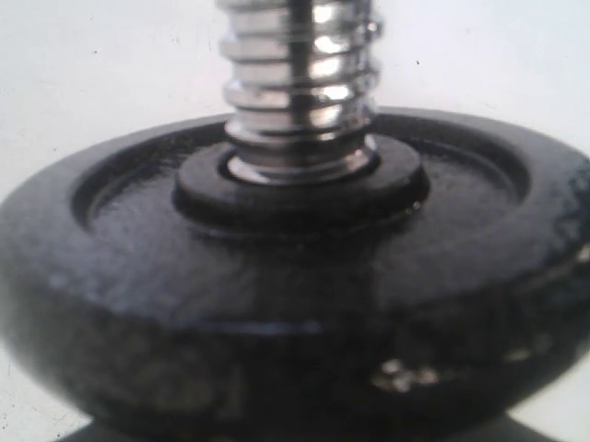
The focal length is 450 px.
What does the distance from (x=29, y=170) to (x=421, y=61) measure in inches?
7.39

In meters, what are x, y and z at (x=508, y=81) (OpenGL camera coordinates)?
(0.113, 0.063, -0.241)

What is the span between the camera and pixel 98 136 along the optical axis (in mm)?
190

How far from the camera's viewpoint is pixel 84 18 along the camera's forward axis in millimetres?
194

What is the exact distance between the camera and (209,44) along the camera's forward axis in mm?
201

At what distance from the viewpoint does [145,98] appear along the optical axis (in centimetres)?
19.3

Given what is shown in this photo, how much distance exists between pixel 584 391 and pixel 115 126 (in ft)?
0.86

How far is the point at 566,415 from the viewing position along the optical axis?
233 mm

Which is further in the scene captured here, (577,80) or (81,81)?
(577,80)

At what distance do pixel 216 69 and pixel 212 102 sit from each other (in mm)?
15

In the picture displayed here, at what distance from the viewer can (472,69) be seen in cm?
23.7

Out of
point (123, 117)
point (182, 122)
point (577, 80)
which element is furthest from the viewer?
point (577, 80)

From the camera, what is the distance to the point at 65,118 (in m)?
0.19

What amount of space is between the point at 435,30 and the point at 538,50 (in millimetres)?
60

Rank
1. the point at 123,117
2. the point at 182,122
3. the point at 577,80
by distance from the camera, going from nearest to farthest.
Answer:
the point at 182,122
the point at 123,117
the point at 577,80

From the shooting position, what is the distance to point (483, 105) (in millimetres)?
237

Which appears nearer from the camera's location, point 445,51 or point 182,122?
point 182,122

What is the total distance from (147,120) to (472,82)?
0.534 ft

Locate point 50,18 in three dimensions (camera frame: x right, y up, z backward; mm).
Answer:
(-101, 76, -191)

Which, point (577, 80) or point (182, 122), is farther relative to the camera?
point (577, 80)

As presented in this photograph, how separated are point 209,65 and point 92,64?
4.8cm

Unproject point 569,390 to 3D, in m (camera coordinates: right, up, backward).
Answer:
(0.141, -0.098, -0.235)

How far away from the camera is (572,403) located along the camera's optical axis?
0.23 m
